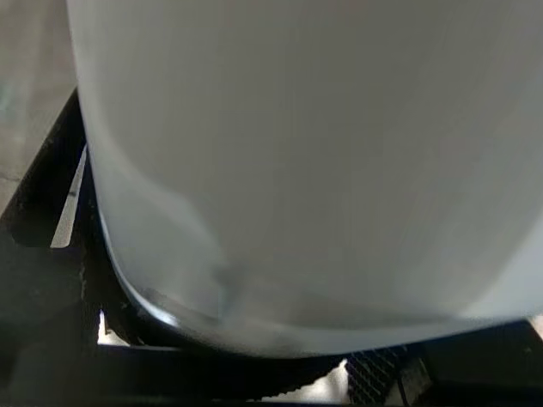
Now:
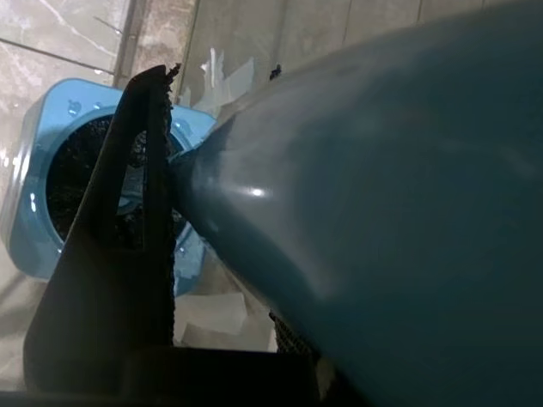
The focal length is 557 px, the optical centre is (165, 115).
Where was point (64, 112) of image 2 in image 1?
moved
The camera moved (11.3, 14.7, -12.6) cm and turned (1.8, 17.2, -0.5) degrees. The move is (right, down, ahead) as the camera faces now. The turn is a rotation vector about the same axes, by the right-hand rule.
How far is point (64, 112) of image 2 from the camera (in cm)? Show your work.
In image 1: it moved, so can't triangulate
Estimated depth ≈ 26.2 cm
